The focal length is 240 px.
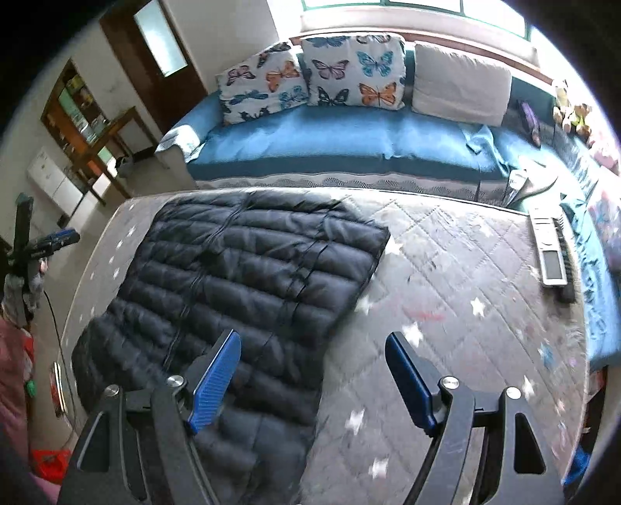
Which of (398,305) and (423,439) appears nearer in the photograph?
(423,439)

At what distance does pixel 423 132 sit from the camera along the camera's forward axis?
35.95 inches

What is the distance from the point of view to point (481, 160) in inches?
30.60

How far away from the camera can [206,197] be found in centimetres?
38.4

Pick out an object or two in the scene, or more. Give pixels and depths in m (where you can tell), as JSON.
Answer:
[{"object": "wooden table", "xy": [104, 143]}, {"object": "mat", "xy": [465, 291], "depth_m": 0.243}, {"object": "jacket", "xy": [248, 272], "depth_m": 0.276}]

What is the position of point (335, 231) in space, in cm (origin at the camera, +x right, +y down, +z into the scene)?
(2.6, -4.0, 27.7)

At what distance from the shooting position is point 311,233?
0.283 m

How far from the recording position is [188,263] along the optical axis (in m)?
0.311

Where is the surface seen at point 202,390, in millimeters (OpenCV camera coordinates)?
(-38, 43, 67)

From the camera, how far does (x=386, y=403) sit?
0.208 m

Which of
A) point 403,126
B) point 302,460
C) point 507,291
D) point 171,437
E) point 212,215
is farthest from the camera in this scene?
point 403,126

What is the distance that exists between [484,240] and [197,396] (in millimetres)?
356

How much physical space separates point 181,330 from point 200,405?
23.7 cm

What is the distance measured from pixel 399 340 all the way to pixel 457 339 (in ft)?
0.596

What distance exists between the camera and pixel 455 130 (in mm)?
891

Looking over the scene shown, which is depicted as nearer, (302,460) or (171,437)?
(171,437)

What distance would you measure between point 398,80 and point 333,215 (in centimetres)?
124.0

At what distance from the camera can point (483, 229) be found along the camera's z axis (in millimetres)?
276
